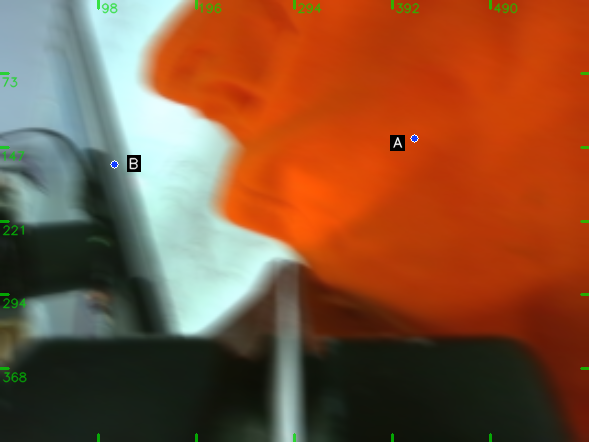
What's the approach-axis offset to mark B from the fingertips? 17.4 centimeters.
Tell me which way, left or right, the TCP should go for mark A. Right.
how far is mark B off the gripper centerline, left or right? Left 16.1 centimeters.
